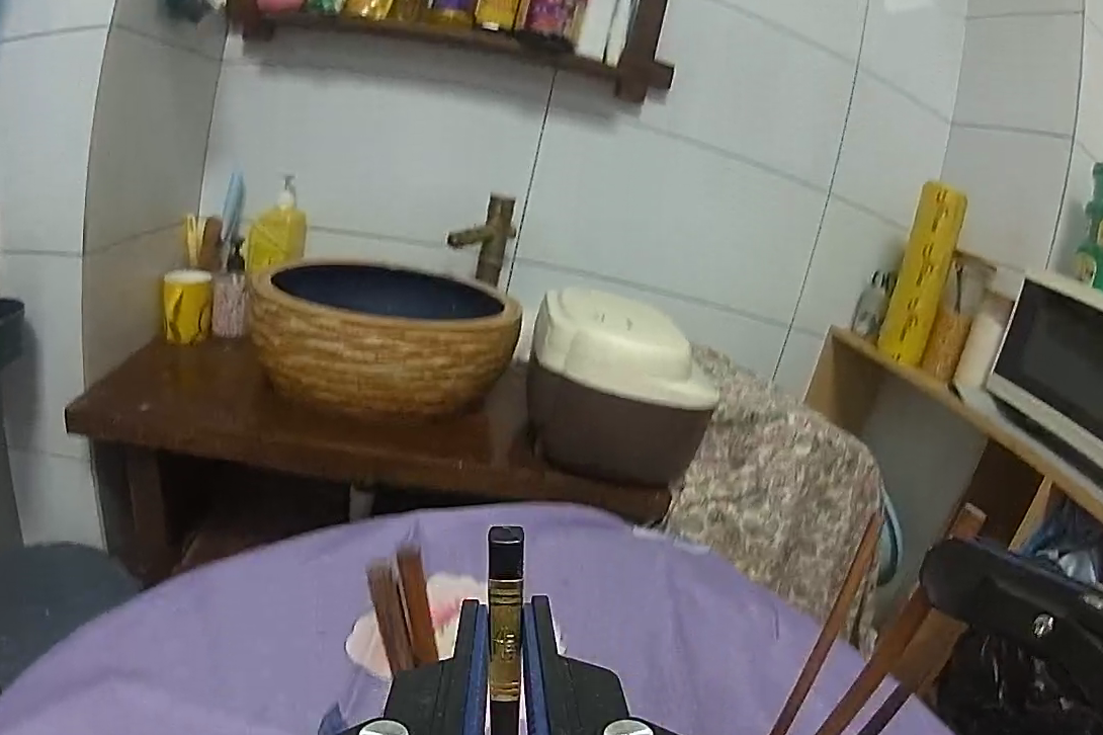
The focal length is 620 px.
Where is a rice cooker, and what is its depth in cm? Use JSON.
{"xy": [615, 388], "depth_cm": 67.2}
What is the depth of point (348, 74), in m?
0.895
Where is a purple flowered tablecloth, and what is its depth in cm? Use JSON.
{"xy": [119, 712], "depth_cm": 31.2}
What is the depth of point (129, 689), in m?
0.330
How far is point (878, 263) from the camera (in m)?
1.125
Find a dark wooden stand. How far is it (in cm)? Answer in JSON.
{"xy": [302, 428], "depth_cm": 72.1}
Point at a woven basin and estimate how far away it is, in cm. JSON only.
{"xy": [388, 332], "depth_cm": 68.0}
